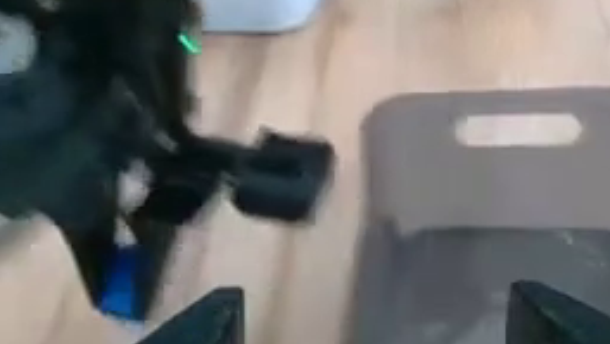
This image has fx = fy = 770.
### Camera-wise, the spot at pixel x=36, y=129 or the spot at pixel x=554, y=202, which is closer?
spot at pixel x=36, y=129

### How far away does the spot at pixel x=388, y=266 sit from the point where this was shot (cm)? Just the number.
38.8

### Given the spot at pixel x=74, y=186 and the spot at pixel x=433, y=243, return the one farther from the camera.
spot at pixel x=433, y=243

